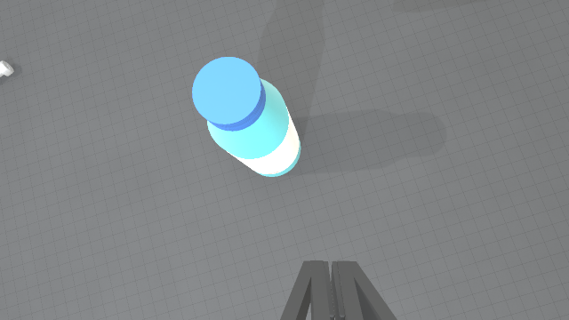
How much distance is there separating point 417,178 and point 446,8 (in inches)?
5.07

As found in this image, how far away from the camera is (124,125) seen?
0.325 metres

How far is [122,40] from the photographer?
33.7 cm

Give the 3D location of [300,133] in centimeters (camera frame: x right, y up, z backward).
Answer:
(1.1, 1.9, -30.7)

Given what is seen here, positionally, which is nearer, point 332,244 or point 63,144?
point 332,244

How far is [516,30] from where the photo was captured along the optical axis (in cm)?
30.0

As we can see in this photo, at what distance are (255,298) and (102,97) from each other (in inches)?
7.70

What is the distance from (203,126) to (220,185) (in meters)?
0.047

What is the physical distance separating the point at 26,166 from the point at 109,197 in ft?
0.249

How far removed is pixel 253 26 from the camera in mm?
325

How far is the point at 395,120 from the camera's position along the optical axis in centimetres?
30.0

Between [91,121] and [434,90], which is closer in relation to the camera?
[434,90]

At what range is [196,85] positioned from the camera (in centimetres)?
18.0

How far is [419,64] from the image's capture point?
30.5 cm

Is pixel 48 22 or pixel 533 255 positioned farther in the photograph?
pixel 48 22

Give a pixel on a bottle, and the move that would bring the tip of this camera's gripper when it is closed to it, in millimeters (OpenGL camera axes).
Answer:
(246, 116), offset (-27, 47, -67)

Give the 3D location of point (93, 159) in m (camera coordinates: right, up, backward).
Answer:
(-0.148, 0.000, -0.323)

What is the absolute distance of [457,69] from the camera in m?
0.301
